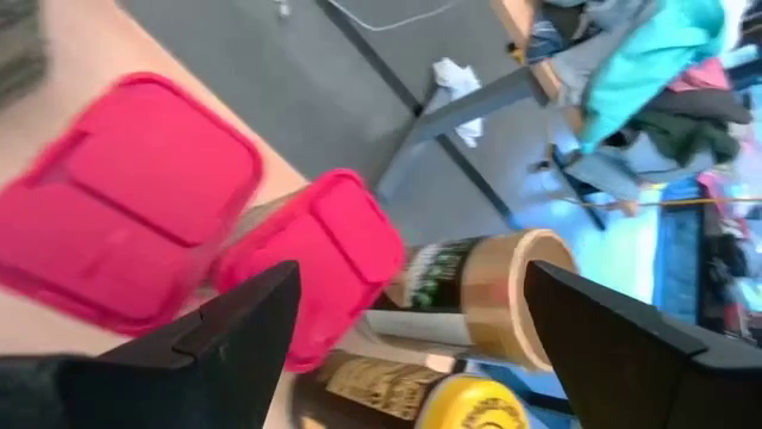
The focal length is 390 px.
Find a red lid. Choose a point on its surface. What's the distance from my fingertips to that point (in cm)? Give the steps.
Where the fingertips would meet: pixel (417, 277), depth ≈ 10.9 cm
Red lid: pixel (120, 210), depth ≈ 9.8 cm
Forward = object depth − fingertip depth = 9.8 − 10.9 = -1.1 cm
Right of the fingertips ≈ -7.6 cm
Down from the fingertips ≈ -1.9 cm
Total distance = √(forward² + right² + down²) = √((-1.1)² + (-7.6)² + (-1.9)²) = 7.9 cm
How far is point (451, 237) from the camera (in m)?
1.697
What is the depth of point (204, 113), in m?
0.115
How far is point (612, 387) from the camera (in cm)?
7.5
